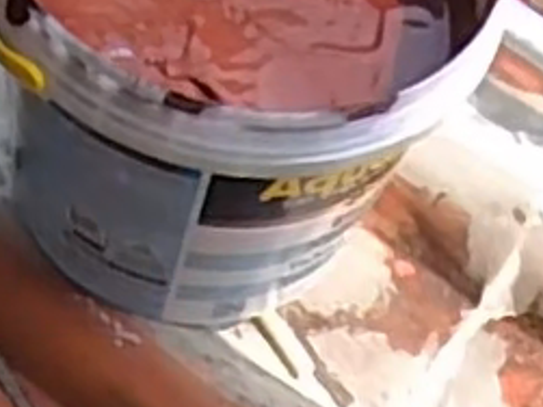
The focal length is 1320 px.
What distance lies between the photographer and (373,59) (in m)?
0.546

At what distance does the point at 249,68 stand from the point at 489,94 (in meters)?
0.254

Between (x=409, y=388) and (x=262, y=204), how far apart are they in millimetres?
199

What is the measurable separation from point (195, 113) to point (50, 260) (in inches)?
7.56

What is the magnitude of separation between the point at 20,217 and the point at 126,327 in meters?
0.074

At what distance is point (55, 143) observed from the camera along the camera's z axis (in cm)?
56.1

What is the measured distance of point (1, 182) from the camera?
656 millimetres

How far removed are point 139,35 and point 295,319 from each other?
0.185 meters

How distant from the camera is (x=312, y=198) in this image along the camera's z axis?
0.520m

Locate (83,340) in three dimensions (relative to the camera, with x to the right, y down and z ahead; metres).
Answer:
(-0.087, 0.064, 0.616)

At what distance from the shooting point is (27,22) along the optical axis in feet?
1.528

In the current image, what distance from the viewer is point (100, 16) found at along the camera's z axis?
1.820 feet

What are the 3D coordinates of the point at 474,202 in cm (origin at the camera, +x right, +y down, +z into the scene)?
(10.4, -0.1, 68.2)

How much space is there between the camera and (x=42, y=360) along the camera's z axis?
62.5cm

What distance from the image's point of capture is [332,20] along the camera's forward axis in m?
0.559

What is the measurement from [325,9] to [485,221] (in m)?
0.173

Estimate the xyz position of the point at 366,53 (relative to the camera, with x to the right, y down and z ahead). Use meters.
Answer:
(0.039, -0.062, 0.548)

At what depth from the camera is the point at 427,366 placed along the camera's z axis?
675 mm
